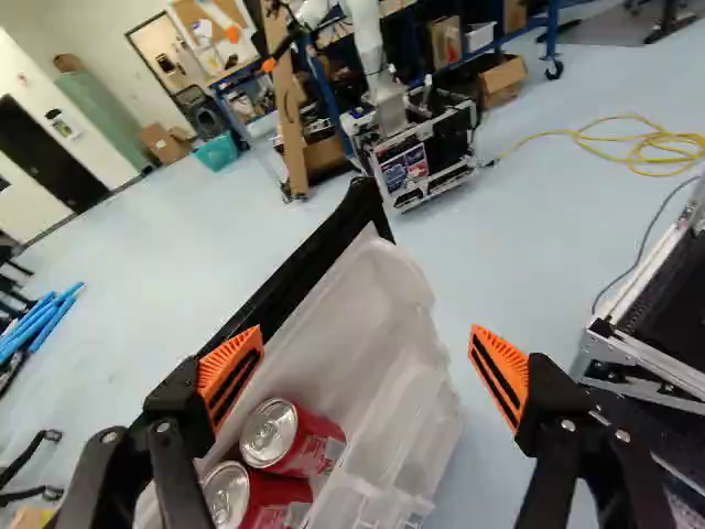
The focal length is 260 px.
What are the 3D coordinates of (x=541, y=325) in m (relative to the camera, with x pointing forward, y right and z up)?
(0.909, 0.618, -0.174)

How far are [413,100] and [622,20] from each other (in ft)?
9.434

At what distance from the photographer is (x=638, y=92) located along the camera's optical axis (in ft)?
5.168

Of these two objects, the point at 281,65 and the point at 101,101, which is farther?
the point at 101,101

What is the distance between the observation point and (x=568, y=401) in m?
0.108

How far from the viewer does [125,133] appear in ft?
14.893

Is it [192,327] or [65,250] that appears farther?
[65,250]

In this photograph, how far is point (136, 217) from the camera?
11.507 ft

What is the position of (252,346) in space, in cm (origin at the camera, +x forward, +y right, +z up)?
(16.9, -7.1, -4.6)

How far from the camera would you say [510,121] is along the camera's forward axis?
6.022 ft

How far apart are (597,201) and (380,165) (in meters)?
1.003

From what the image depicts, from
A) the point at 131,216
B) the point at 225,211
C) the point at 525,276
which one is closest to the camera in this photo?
the point at 525,276

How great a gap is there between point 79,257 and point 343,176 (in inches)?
141.76

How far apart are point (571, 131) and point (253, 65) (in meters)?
3.790

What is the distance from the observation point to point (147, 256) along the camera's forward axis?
8.183 ft

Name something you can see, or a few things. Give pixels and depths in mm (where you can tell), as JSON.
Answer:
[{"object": "clear door rack", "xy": [380, 368]}, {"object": "yellow cable", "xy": [651, 146]}, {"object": "nearer-to-centre can", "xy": [292, 435], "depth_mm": 222}]

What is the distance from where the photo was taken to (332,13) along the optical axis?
1.272 m

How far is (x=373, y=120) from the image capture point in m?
1.422
